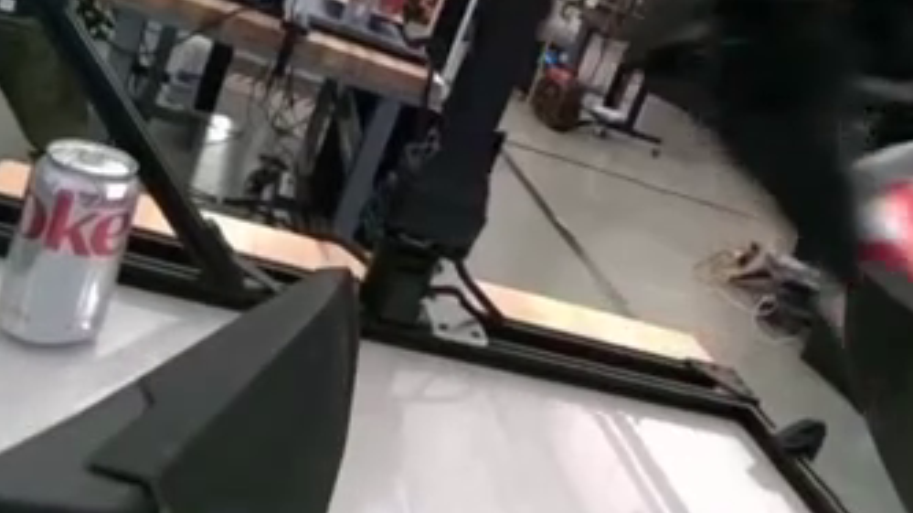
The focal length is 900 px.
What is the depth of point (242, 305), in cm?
69.5
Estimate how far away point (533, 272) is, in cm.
318.2
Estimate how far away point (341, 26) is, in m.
1.95
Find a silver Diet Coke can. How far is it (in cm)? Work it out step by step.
Location: (83, 190)
Opposite edges: (41, 345), (95, 144)
Size in the image = sqrt((95 - 41)^2 + (345 - 144)^2) = 208 px
Real size ≈ 12.9 cm
Distance = focal length * real size / size in the image = 900 * 12.9 / 208 = 55.8 cm
